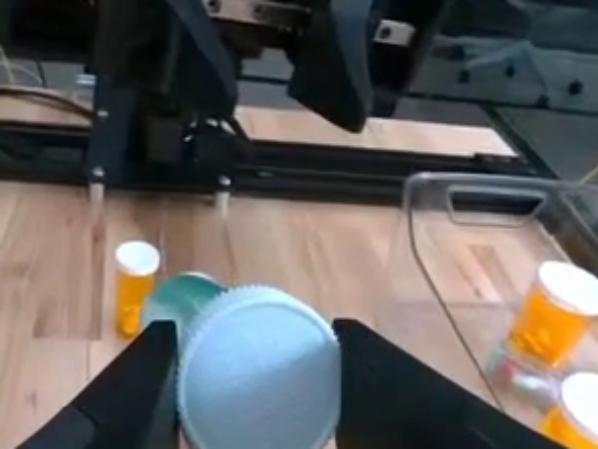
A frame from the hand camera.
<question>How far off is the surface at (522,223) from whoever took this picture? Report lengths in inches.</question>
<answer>25.1</answer>
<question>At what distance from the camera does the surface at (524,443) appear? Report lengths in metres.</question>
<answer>0.069</answer>
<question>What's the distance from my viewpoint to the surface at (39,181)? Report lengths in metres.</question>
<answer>0.524</answer>
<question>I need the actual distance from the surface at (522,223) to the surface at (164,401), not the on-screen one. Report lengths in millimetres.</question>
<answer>600</answer>
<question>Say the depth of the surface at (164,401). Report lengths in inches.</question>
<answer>3.1</answer>
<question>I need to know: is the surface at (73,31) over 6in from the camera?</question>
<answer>yes</answer>
